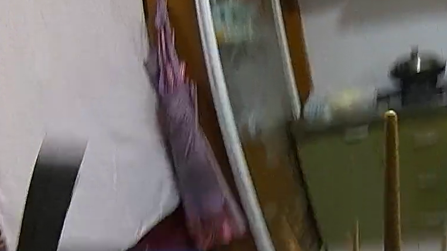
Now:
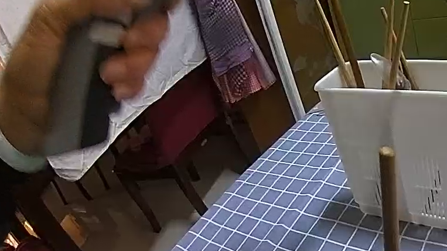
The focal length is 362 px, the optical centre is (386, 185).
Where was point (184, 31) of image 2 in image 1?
[160, 173]
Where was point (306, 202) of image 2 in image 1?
out of view
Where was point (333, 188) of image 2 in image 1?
out of view
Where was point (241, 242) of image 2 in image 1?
out of view
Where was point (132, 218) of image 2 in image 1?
out of view
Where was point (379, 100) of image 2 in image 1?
out of view
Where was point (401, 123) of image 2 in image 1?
out of view
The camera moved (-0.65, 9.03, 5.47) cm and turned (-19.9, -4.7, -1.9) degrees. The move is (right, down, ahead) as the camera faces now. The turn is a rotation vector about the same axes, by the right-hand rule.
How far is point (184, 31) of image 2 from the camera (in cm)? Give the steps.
In image 1: (160, 173)
Lens distortion: too large to triangulate
Depth by eye ≈ 111.1 cm
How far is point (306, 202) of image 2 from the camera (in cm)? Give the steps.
In image 1: out of view, so can't triangulate
Depth by eye ≈ 44.0 cm
